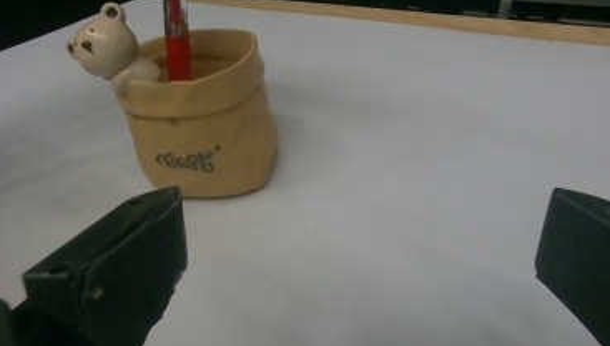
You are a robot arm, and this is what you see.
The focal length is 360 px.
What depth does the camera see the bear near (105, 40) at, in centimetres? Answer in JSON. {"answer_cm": 16.4}
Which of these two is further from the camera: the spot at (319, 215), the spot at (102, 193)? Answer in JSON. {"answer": "spot at (102, 193)"}
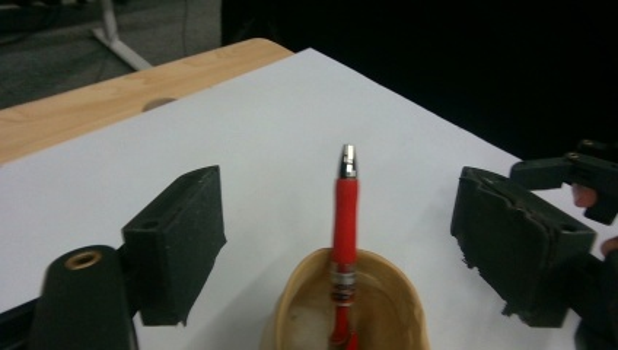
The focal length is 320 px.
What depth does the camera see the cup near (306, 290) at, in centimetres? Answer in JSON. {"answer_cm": 15.7}
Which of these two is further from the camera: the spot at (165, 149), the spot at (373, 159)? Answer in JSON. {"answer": "spot at (373, 159)"}
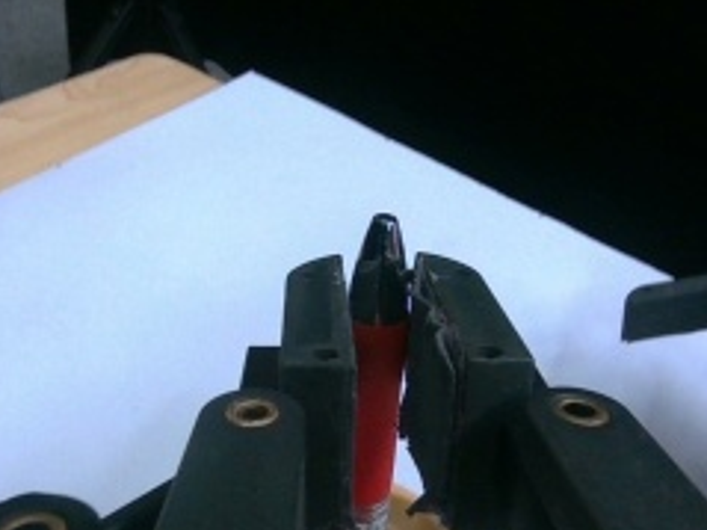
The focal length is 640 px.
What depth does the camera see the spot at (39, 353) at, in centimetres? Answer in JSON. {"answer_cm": 26.9}
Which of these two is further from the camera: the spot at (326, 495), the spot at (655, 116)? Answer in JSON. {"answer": "spot at (655, 116)"}
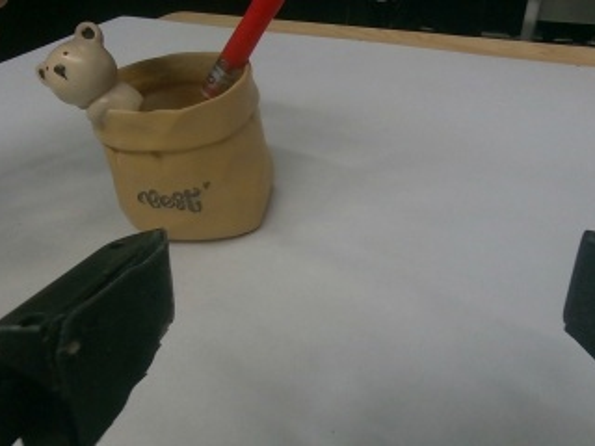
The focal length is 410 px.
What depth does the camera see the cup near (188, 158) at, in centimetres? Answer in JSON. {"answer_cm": 18.1}
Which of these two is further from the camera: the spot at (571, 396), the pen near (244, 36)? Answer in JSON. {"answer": "pen near (244, 36)"}
